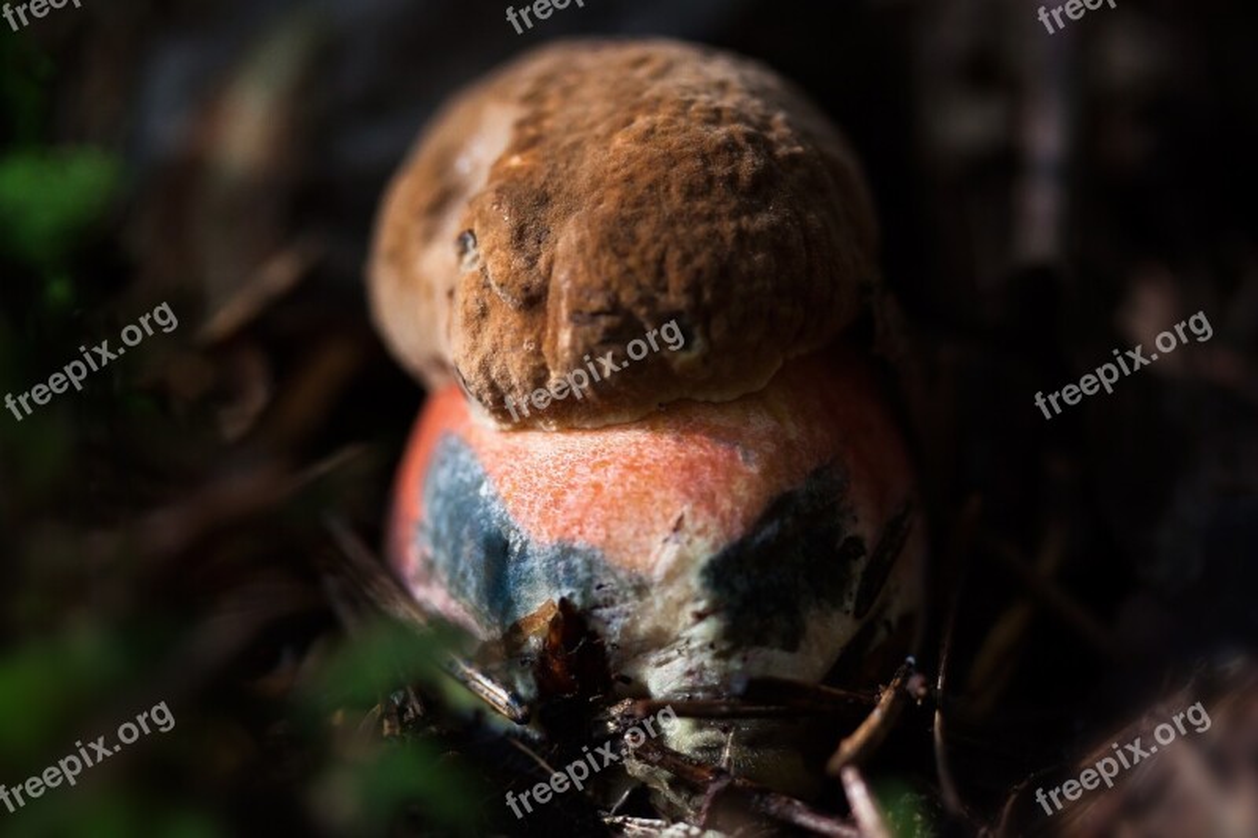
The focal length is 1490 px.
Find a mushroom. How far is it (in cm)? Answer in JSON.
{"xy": [665, 444], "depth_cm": 14.4}
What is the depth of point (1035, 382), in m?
0.193
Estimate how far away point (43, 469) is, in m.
0.152
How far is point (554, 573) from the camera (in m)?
0.143
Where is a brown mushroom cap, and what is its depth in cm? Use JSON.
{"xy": [620, 230], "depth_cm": 14.0}
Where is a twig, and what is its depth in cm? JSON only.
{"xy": [878, 719], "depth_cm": 13.9}
